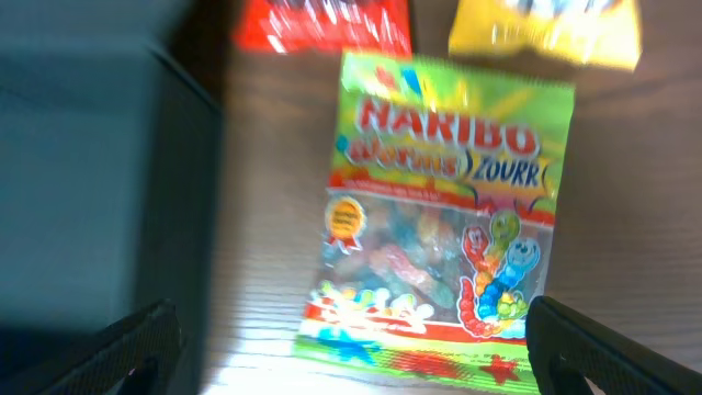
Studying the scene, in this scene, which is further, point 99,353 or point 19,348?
point 19,348

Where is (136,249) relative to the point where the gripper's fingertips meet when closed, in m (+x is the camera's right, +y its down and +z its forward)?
(-0.090, -0.012, 0.057)

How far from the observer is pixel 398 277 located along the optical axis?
199 millimetres

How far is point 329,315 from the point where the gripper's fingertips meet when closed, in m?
0.109

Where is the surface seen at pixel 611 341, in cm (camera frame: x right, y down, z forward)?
(5.1, 2.8, 6.8)

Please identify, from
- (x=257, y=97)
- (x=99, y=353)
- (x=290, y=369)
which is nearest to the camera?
(x=99, y=353)

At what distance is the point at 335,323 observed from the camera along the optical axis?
0.198 metres

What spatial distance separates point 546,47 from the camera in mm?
216

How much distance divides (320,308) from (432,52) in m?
0.177

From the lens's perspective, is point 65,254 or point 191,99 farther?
point 65,254

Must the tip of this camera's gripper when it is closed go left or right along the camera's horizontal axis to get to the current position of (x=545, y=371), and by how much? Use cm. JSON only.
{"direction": "right", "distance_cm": 4.8}

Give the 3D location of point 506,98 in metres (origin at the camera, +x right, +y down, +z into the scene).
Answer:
(0.098, -0.060, 0.219)

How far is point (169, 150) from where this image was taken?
17.3cm

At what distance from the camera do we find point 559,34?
0.213 metres

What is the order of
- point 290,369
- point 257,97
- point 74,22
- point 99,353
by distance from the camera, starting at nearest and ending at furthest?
point 99,353 → point 74,22 → point 290,369 → point 257,97

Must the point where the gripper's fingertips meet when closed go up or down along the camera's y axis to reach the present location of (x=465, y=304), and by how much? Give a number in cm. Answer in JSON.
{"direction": "down", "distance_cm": 2.5}

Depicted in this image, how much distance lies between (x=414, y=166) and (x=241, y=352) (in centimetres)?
15.3

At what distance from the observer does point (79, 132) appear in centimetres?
23.6

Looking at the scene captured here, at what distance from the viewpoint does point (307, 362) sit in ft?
0.702

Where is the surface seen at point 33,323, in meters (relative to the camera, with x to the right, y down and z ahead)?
(-0.198, 0.080, 0.222)

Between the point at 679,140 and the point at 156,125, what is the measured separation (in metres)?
0.301

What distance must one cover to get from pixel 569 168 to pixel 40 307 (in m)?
0.346

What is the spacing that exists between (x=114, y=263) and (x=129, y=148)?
0.075 metres

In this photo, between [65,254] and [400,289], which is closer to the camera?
[400,289]

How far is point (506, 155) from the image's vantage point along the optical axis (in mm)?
211

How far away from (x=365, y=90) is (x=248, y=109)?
78mm

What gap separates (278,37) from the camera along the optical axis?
0.232 metres
